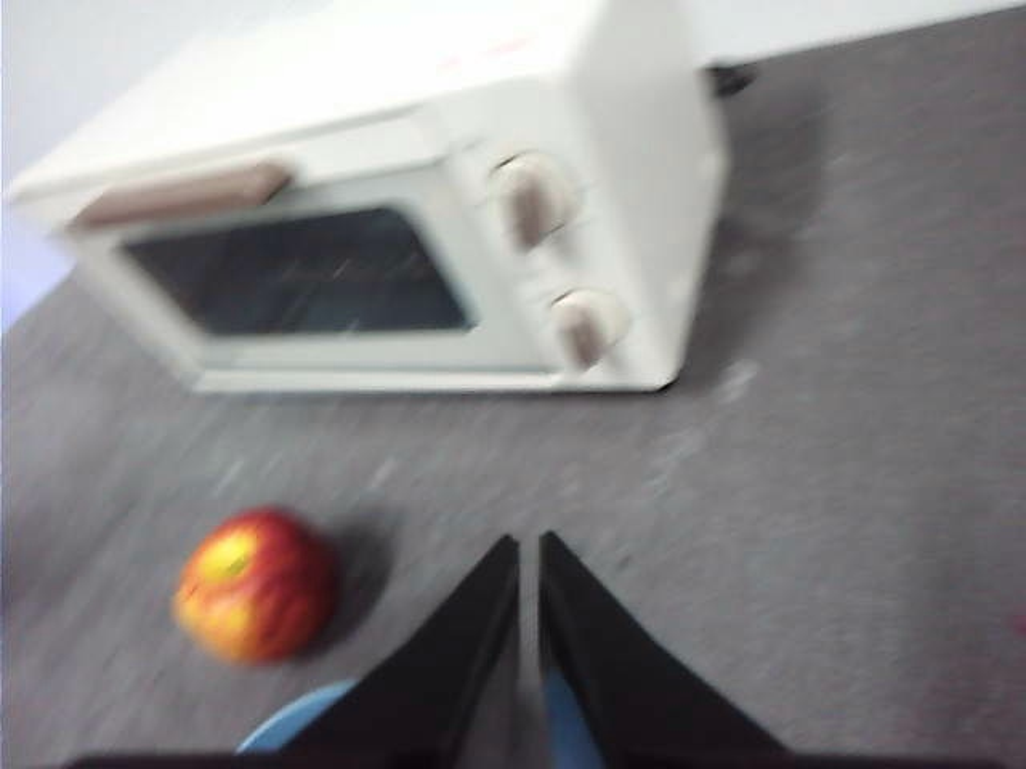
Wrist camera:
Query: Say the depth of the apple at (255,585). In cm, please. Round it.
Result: ~34 cm
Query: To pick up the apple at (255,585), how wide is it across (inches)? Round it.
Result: ~3 in
